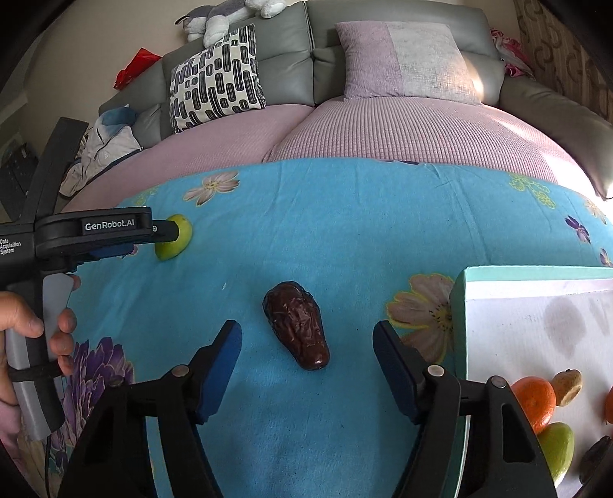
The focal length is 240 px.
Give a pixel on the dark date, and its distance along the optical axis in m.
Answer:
[298,329], 0.125 m

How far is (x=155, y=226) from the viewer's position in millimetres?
159

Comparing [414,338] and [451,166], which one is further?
[451,166]

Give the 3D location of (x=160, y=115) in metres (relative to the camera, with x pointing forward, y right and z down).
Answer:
(0.849, -0.735, -0.753)

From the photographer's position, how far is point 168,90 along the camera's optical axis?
0.818 m

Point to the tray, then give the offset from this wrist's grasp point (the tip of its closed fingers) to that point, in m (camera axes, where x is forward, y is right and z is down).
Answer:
(498, 274), offset (-0.024, 0.115, -0.030)

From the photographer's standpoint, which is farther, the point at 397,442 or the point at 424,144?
the point at 424,144

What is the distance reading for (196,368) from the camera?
0.243ft

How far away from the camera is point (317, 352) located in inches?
4.77

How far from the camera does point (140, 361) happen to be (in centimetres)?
14.3

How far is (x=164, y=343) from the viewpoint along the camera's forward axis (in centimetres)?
15.4

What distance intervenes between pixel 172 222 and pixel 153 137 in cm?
114.8

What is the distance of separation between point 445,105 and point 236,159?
489 millimetres

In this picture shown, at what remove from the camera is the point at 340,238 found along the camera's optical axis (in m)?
0.190

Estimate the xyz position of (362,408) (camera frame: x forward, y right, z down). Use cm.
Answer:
(10.6, 3.1, 7.8)

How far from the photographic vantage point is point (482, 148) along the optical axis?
10.12 inches

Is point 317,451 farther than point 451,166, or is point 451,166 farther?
point 451,166

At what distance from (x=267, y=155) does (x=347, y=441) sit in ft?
1.490

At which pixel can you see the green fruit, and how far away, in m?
[183, 239], 0.220 m

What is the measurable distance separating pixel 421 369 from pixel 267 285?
0.125 m
